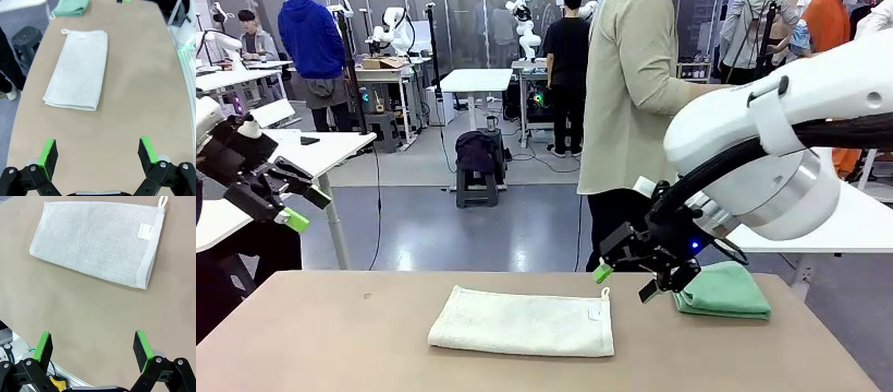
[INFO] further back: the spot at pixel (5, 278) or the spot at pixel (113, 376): The spot at pixel (5, 278).
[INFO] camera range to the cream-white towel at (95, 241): 33 cm.
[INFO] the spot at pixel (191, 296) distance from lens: 24 cm.
